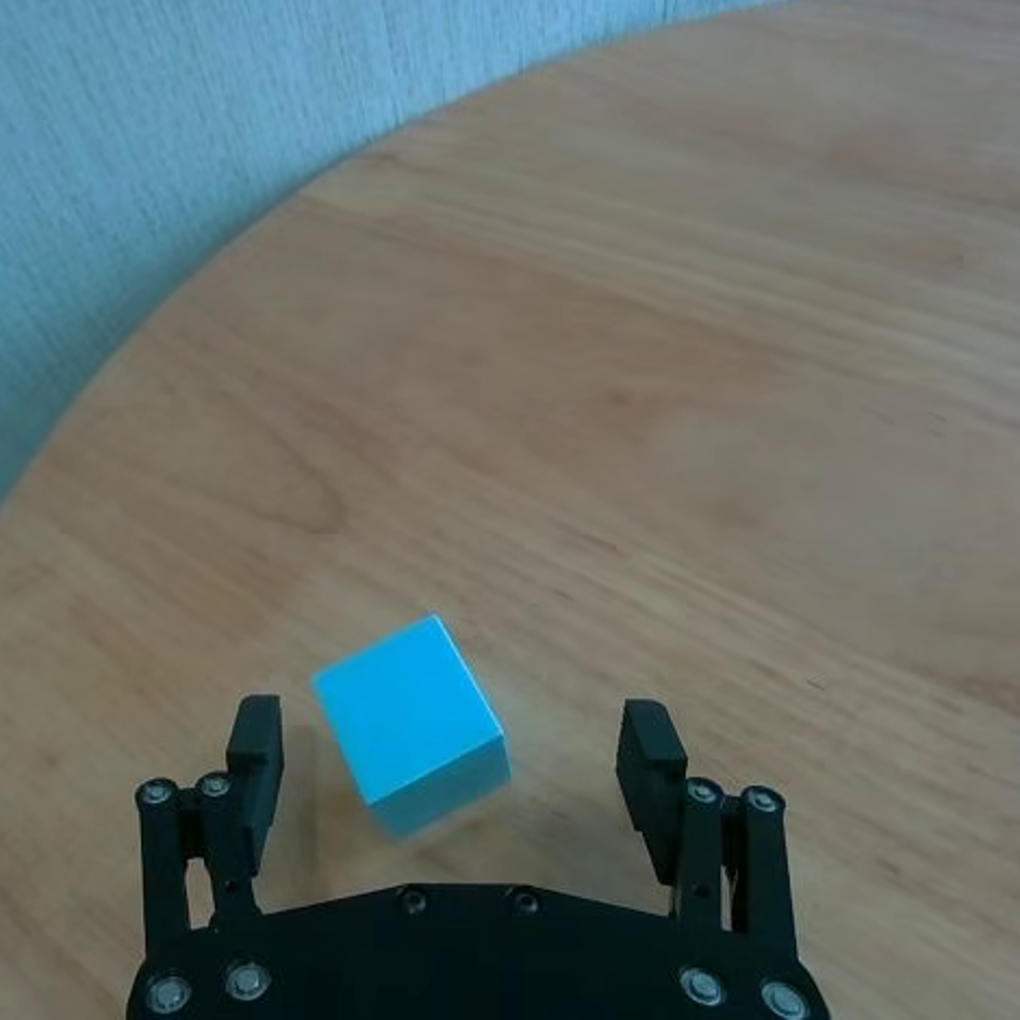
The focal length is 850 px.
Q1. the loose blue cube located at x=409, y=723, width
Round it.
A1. The estimated width of the loose blue cube located at x=409, y=723 is 3 centimeters.

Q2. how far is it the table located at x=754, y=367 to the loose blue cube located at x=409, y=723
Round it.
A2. The real-world distance between the table located at x=754, y=367 and the loose blue cube located at x=409, y=723 is approximately 15 centimeters.

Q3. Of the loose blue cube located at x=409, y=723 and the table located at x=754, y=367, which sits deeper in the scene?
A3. Out of the loose blue cube located at x=409, y=723 and the table located at x=754, y=367, the one further from the camera is the table.

